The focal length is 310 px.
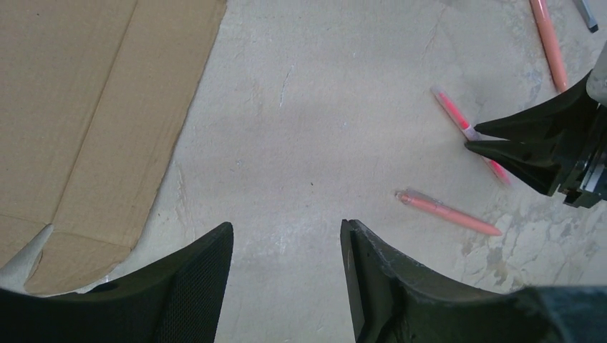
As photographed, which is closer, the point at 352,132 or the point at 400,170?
the point at 352,132

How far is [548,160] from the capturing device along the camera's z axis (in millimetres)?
201

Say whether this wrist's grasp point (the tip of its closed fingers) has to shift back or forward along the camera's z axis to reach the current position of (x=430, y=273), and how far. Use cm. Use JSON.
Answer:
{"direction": "back", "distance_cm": 6.0}

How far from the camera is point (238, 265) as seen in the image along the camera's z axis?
23.4 cm

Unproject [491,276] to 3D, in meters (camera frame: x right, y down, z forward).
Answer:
(0.204, 0.114, 0.340)

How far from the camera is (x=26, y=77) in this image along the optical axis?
6.97 inches

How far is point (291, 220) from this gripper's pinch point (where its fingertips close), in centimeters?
9.9

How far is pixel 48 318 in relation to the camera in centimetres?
4.5

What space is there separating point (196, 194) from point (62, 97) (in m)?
0.098

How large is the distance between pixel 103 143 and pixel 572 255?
1.730 ft

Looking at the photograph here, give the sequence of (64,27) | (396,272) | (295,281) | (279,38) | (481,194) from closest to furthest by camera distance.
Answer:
1. (396,272)
2. (64,27)
3. (279,38)
4. (295,281)
5. (481,194)

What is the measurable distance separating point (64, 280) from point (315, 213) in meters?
0.172

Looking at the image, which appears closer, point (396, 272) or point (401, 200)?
point (396, 272)

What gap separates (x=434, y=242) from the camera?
304 millimetres

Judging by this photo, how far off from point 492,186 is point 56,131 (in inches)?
14.99

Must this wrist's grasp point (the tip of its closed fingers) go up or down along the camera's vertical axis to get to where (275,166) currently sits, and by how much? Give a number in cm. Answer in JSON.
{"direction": "up", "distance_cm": 3.0}

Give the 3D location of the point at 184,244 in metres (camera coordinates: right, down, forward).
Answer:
(-0.089, 0.050, 0.219)

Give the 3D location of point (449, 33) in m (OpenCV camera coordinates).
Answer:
(0.132, -0.133, 0.286)

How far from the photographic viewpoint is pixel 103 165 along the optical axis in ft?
0.637

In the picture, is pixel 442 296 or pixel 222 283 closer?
pixel 442 296

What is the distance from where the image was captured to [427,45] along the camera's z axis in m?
0.279

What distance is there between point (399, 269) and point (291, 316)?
192 mm

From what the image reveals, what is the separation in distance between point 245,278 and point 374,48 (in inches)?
8.48

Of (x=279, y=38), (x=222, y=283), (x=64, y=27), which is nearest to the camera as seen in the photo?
(x=222, y=283)

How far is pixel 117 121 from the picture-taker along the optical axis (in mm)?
196

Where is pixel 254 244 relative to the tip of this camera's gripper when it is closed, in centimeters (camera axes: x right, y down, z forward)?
(-3.3, 3.0, 8.9)

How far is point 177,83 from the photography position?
0.206m
